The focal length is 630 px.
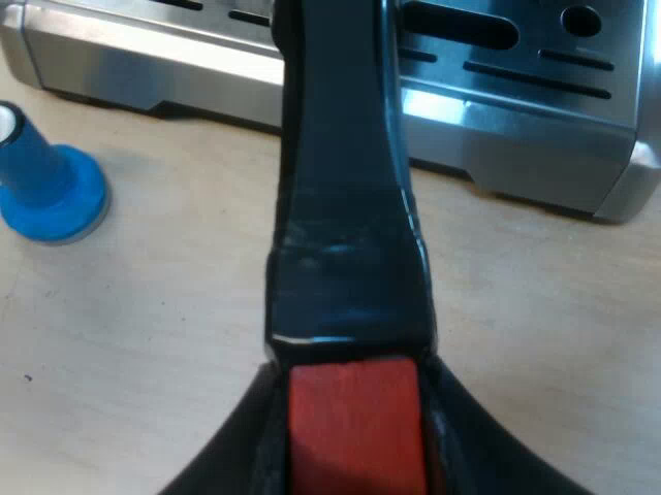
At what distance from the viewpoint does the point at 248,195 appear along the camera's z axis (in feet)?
1.06

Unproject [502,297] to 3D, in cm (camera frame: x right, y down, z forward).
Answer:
(7.9, 1.9, 30.7)

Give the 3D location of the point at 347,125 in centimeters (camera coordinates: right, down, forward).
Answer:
(0.1, -2.2, 10.2)

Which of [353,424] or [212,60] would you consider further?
[212,60]

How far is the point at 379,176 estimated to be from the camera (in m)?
0.10

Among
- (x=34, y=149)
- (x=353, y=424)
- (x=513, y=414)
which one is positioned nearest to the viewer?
(x=353, y=424)

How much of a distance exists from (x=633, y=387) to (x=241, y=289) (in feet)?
0.62

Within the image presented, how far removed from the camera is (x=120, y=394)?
28.5 centimetres

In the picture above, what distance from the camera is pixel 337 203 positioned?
0.10m

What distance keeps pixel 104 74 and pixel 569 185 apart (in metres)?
0.23

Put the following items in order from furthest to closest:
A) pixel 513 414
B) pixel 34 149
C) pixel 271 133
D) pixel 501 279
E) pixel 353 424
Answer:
pixel 271 133
pixel 501 279
pixel 513 414
pixel 34 149
pixel 353 424

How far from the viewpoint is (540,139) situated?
279mm

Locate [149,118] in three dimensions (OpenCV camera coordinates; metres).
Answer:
(-0.102, -0.075, 0.338)

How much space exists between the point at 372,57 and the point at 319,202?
0.096 ft

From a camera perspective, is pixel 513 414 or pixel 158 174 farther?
pixel 158 174

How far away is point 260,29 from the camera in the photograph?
29.2 centimetres

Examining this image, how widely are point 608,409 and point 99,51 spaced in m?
0.29

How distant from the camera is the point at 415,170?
1.088ft

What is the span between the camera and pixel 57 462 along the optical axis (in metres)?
0.27

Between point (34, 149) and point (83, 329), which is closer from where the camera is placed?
point (34, 149)

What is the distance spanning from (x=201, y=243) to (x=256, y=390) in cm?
22.8

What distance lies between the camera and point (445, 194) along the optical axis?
327mm

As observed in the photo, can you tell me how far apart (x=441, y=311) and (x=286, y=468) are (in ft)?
0.74
